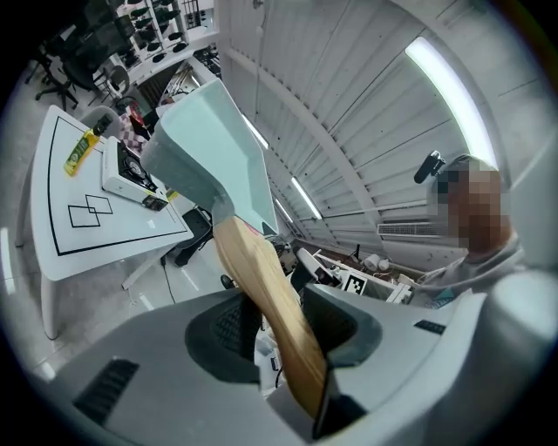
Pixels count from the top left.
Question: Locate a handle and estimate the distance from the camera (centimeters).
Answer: [262, 291], 8 cm

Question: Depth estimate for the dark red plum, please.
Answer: There isn't a dark red plum in this view.

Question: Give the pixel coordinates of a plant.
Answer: I don't see any plant in this image.

